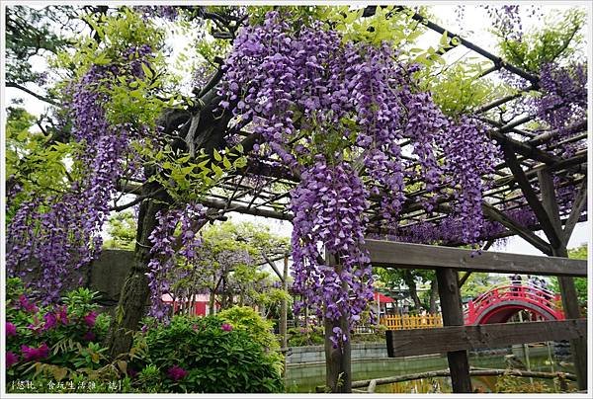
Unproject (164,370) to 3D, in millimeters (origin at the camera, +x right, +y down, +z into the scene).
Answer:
(-764, 993, 2576)

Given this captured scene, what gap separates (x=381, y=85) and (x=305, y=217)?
646mm

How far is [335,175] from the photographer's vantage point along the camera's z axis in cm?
183

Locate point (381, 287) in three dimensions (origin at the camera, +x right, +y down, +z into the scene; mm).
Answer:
(3031, 3172, 15961)

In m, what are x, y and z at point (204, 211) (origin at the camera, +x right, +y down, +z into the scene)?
(-0.50, 0.07, 2.42)

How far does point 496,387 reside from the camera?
5.61 metres

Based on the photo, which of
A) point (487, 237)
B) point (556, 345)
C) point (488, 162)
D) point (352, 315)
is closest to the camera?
point (352, 315)

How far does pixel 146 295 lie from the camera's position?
2.68 metres

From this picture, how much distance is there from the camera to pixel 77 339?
265cm

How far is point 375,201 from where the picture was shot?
5852 millimetres

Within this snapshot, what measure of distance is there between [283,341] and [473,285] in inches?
610

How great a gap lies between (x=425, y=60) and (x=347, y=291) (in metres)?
1.10

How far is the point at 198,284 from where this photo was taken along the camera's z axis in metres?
9.62

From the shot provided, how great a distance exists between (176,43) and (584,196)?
4833 millimetres

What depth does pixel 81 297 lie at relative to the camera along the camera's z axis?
2.82 meters

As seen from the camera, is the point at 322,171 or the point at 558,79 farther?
the point at 558,79

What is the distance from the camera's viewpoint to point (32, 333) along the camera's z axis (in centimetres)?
254

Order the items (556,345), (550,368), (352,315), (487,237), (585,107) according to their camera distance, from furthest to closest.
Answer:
(556,345) > (550,368) > (487,237) > (585,107) > (352,315)

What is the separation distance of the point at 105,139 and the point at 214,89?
77 cm

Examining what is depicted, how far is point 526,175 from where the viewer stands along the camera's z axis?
513 cm

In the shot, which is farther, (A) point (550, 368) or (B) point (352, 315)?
(A) point (550, 368)

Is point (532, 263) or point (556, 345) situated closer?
point (532, 263)

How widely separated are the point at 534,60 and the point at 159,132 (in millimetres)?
2868
